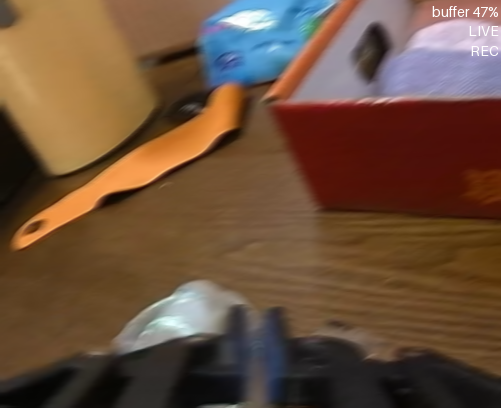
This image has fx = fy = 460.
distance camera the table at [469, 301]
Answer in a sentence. Measured from the camera, the table at [469, 301] is 6.7 inches away.
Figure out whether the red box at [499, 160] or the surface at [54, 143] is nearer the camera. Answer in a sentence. Comparing the surface at [54, 143] and the red box at [499, 160], the smaller distance from the camera belongs to the red box at [499, 160].
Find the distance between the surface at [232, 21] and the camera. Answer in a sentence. Looking through the camera, the surface at [232, 21] is about 15.1 inches away.
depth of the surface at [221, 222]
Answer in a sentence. Relative to the camera, the surface at [221, 222] sits at a depth of 10.8 inches.
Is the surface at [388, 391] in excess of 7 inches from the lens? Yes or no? No
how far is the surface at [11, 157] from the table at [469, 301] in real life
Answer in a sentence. A straight line from the table at [469, 301] to the surface at [11, 157] would be 18.3 inches long.
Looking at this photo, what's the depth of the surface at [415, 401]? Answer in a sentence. The distance between the lens and the surface at [415, 401] is 2.8 inches.
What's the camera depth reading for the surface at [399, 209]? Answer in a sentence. The surface at [399, 209] has a depth from the camera of 8.6 inches.
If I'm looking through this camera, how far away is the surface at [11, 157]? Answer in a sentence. The distance from the camera to the surface at [11, 157] comes out to 18.0 inches.
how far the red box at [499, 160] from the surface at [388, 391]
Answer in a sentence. The red box at [499, 160] and the surface at [388, 391] sit about 5.1 inches from each other.
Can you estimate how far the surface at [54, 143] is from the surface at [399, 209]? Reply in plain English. Straight-line distance, the surface at [399, 209] to the surface at [54, 143]: 12.7 inches.
